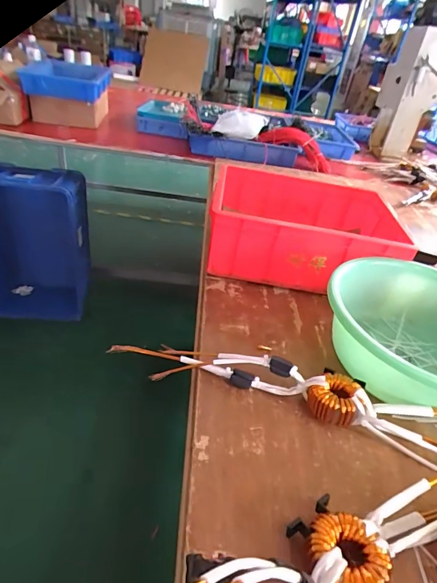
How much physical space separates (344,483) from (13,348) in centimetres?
128.1

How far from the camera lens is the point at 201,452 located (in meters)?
0.45

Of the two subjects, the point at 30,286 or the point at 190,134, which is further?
the point at 30,286

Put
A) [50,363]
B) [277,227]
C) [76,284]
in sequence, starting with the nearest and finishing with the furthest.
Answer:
1. [277,227]
2. [50,363]
3. [76,284]

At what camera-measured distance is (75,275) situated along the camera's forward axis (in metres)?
1.57

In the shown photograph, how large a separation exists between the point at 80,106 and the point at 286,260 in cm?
98.1

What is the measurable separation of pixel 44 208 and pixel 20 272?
0.41 metres

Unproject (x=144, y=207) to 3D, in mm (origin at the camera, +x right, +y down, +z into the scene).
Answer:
(-470, -536, 2400)

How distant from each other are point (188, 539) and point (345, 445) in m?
0.24

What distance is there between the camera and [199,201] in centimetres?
246.1

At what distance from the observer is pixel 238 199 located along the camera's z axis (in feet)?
3.09

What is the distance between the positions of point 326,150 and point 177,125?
0.65 meters

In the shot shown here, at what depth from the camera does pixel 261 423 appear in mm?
507

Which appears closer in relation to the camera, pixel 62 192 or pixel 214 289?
pixel 214 289

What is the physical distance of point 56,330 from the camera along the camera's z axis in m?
1.49

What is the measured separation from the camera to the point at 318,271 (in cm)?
73.8

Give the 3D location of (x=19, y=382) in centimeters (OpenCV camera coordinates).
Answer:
(-68.4, 31.4, 129.2)

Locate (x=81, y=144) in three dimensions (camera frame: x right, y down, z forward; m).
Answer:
(-0.454, -0.488, 1.244)

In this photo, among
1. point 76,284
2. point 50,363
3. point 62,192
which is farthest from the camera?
point 76,284

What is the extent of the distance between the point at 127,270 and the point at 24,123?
67.6cm

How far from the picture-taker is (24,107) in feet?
4.18

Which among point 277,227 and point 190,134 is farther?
point 190,134

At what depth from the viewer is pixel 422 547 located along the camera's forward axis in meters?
0.41
